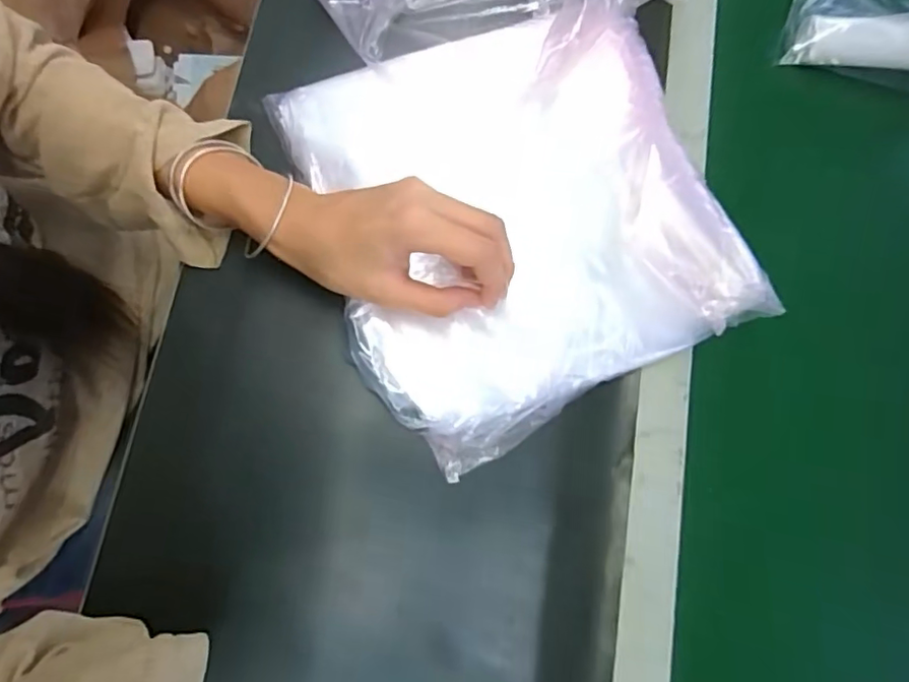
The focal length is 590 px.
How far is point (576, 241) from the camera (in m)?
0.337
